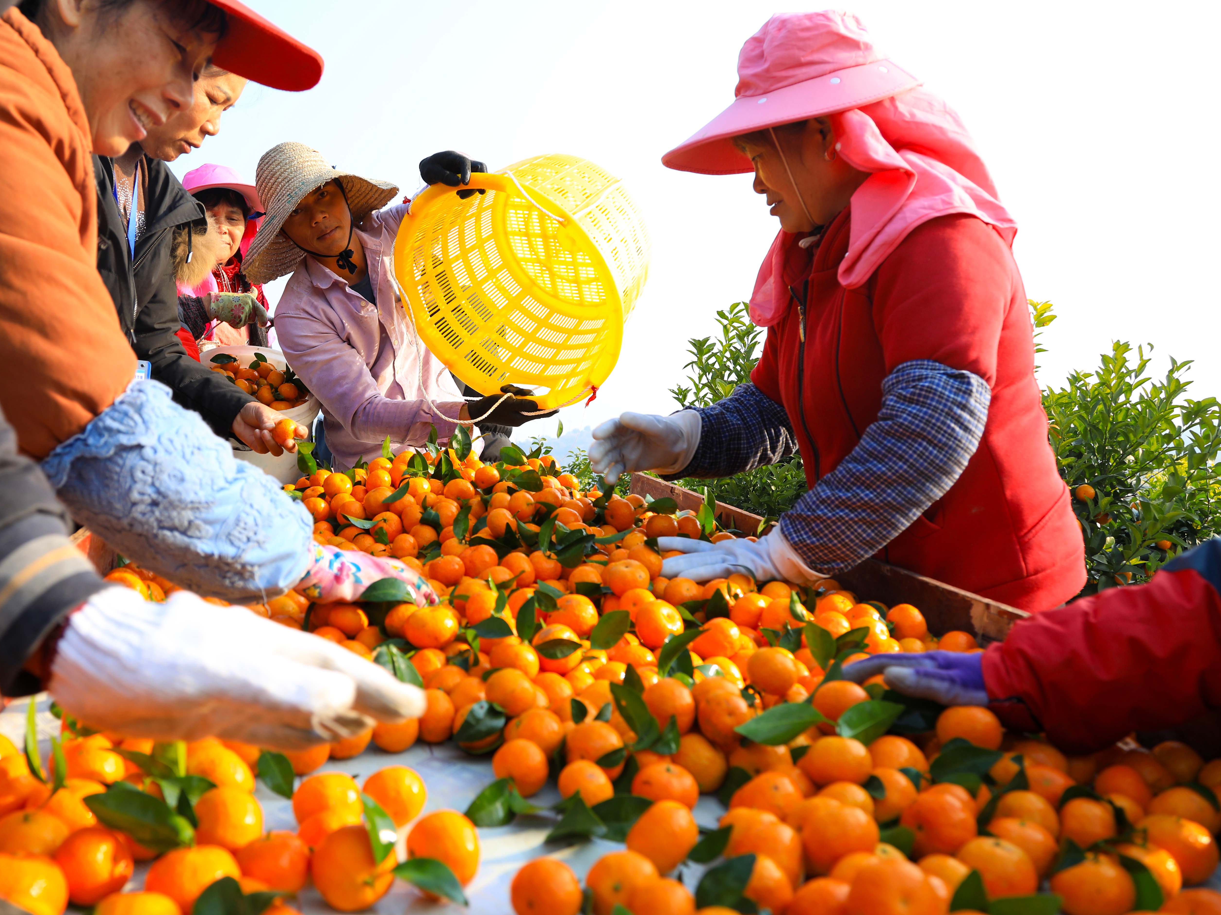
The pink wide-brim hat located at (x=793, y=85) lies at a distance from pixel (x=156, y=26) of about 0.80 meters.
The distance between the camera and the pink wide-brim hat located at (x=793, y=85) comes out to 1.43 meters.
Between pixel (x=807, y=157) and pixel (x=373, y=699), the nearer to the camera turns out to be pixel (x=373, y=699).
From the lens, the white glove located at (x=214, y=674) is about 0.73 meters away.
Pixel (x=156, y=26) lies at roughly 1.24 meters from the camera.
